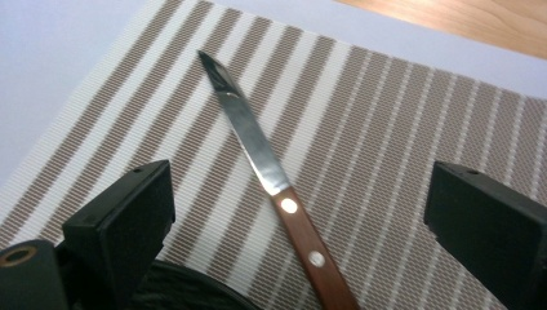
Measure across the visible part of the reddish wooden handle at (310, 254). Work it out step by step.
Physical size ≈ 1.3 cm
Edges: (301, 260), (325, 246)
Size in pixels = sqrt((325 - 301)^2 + (260 - 246)^2) = 28 px
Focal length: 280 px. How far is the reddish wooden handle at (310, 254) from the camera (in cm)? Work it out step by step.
Depth = focal length * physical size / size in pixels = 280 * 1.3 / 28 = 13.0 cm
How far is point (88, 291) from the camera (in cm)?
6.1
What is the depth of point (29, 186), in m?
0.159
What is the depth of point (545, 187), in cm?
14.6
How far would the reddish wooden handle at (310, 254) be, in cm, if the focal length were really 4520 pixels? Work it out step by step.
Depth = focal length * physical size / size in pixels = 4520 * 1.3 / 28 = 209.9 cm
